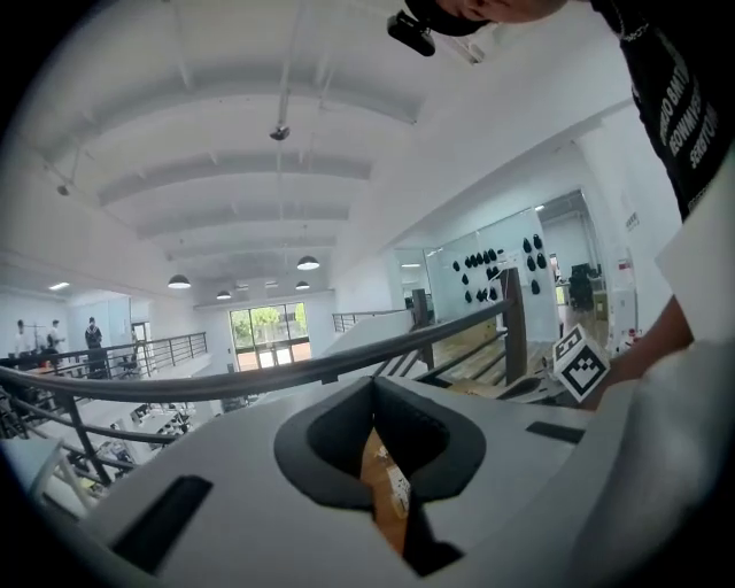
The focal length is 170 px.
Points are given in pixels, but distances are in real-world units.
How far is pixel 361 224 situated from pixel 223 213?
10.845 ft

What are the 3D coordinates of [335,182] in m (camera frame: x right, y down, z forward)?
(-0.704, -2.320, 3.249)

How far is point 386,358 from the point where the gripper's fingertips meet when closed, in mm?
621

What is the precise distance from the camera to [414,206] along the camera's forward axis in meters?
2.314

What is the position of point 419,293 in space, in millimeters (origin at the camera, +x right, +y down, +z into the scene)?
(743, 14, 2511)

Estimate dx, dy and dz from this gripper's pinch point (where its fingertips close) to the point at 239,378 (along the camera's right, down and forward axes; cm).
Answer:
(-43.6, 23.0, 34.9)

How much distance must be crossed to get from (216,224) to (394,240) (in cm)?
401.8

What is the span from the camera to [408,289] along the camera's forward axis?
14.344 ft

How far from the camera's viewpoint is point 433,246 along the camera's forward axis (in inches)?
168.74

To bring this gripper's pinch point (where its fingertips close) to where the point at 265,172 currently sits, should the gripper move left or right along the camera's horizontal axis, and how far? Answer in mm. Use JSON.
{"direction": "left", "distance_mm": 1804}

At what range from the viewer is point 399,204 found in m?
2.602

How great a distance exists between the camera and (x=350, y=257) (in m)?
4.744

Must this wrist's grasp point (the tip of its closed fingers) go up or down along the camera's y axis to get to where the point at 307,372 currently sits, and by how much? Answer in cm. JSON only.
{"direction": "down", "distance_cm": 22.4}

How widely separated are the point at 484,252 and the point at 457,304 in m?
1.411

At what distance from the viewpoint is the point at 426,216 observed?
2.185 metres

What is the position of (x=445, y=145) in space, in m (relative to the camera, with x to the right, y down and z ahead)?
(0.892, -1.746, 1.593)

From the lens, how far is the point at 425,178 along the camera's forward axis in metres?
2.007

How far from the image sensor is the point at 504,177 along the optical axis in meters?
1.359

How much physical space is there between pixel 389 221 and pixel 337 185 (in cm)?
156.0

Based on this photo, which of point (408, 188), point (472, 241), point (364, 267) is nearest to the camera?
point (408, 188)

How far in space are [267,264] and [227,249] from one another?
5.420 feet

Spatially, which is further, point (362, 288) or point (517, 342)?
point (362, 288)

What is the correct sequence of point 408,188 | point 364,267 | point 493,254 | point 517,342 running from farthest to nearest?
point 364,267
point 493,254
point 408,188
point 517,342

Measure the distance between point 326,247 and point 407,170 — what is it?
13.109ft

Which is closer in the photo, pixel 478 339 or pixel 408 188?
pixel 408 188

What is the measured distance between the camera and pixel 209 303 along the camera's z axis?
5.098m

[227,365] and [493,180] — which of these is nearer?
[493,180]
